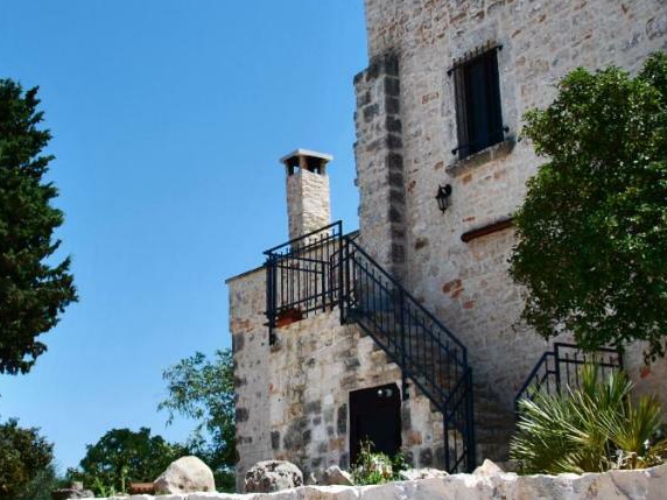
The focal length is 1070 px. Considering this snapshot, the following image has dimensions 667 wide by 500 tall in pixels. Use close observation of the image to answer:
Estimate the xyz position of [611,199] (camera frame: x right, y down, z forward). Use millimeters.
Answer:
(2160, -395, 8615)

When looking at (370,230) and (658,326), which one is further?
(370,230)

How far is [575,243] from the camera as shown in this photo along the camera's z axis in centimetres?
900

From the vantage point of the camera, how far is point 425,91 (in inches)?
578

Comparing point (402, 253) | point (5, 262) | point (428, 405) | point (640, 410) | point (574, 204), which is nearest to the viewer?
point (640, 410)

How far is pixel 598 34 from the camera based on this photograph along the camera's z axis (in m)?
12.6

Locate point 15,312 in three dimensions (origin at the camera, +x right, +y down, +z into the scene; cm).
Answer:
(-567, 113, 1864)

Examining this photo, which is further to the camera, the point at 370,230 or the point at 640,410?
the point at 370,230

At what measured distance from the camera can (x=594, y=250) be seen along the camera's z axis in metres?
8.62

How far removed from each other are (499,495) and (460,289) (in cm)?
1163

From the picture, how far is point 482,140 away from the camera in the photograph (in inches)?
547

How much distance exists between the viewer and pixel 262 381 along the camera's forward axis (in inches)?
637

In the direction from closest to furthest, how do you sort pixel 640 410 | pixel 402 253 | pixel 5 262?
pixel 640 410, pixel 402 253, pixel 5 262

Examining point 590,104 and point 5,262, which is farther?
point 5,262

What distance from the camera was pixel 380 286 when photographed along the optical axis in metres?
14.2

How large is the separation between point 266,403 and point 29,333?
218 inches

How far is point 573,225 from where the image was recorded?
926cm

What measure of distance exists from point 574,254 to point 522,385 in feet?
11.3

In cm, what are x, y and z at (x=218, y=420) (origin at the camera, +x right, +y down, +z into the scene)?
(-305, 450, 2813)

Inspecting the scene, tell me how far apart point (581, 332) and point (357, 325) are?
476 centimetres

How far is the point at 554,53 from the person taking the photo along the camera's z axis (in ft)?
42.9

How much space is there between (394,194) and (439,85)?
157 centimetres

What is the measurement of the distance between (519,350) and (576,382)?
3.86 feet
